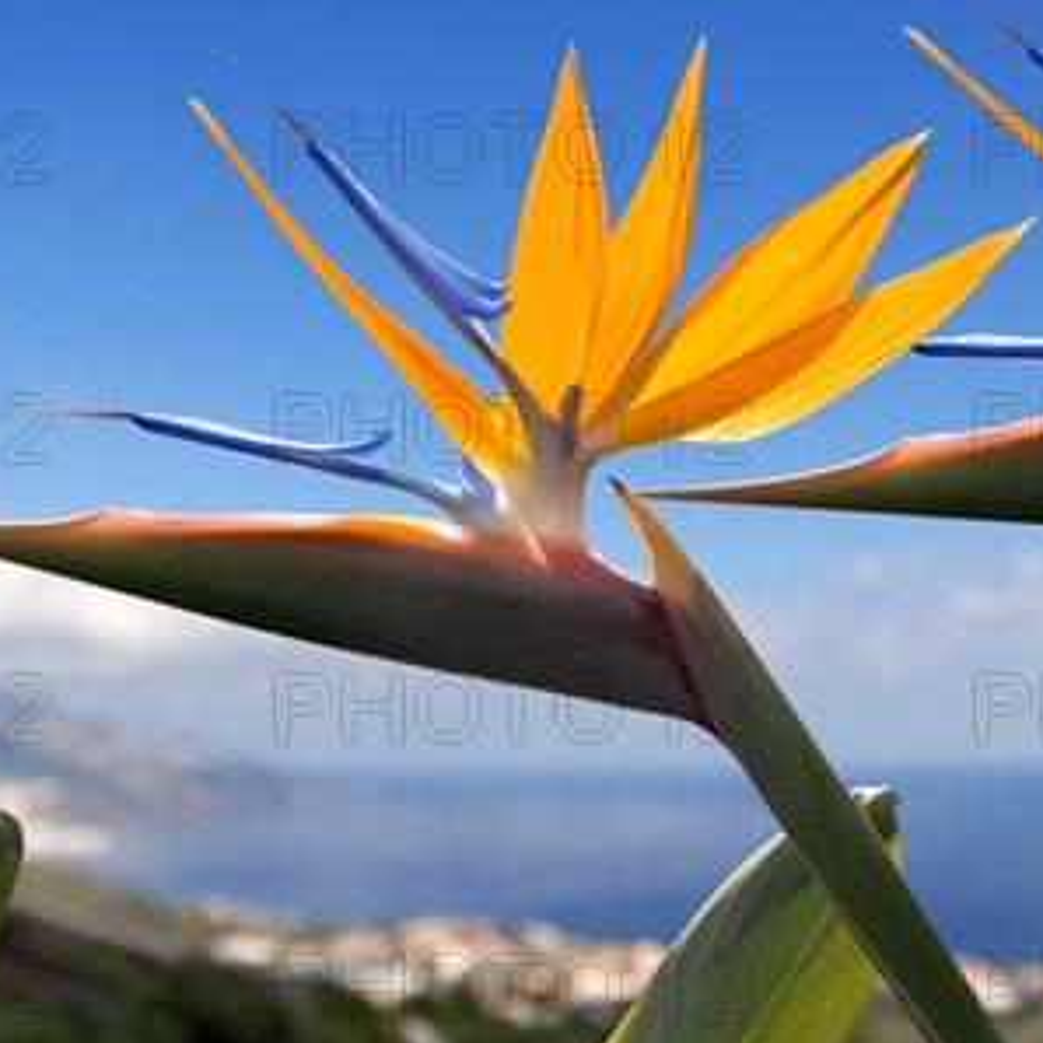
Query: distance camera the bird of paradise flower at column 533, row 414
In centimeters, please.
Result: I'd say 58cm.
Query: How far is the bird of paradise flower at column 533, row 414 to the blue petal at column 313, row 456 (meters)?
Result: About 0.05m, straight-line.
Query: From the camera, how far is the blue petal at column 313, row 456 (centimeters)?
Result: It's roughly 59cm from the lens.
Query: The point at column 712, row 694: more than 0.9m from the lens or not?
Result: No.
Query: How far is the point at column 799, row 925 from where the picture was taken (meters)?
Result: Estimated at 0.68m.
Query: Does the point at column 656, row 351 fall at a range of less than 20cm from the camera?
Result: No.
